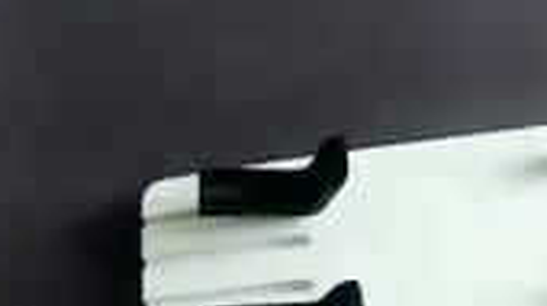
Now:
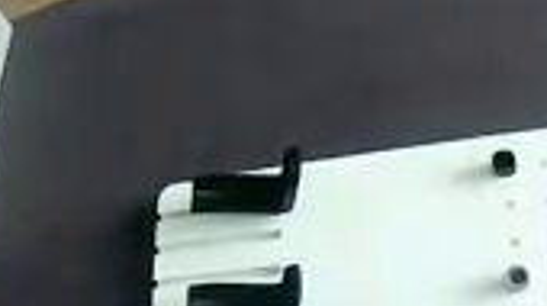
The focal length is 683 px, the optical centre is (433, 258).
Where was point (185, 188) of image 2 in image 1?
[185, 184]
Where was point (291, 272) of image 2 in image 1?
[345, 288]
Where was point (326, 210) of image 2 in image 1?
[362, 211]
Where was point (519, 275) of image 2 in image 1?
out of view
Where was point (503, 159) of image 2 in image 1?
out of view
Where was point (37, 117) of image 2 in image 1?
out of view
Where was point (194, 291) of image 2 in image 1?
out of view
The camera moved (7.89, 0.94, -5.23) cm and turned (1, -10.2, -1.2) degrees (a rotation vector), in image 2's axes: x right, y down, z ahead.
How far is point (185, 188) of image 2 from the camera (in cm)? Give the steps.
Match in image 1: (185, 184)
Lens distortion: too large to triangulate
Depth by eye ≈ 37.4 cm
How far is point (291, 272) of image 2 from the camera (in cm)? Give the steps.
Match in image 1: (345, 288)
Lens distortion: small
Corrected for the turn = (345, 288) rotated by (-1, 10.2, 1.2) degrees = (466, 299)
Parallax in x = 466 − 291 = 175 px
Pixels from centre = 466 − 433 = 33 px
Depth = (focal length × move right − pixels from centre × move ahead) / parallax = (683 × 7.89 − 33 × (-5.23)) / 175 = (5388.87 − (-172.59)) / 175 = 5561.46 / 175 = 31.8 cm
